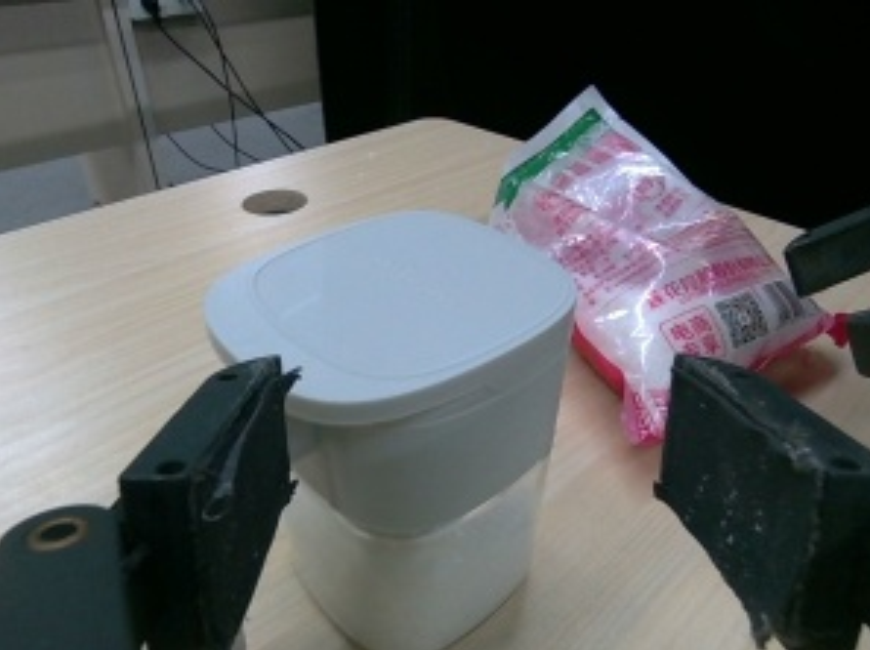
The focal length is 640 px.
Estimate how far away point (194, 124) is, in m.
1.620
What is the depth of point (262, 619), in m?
0.210
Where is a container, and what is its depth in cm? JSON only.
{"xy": [399, 426], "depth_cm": 13.7}
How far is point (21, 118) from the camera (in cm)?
138.8
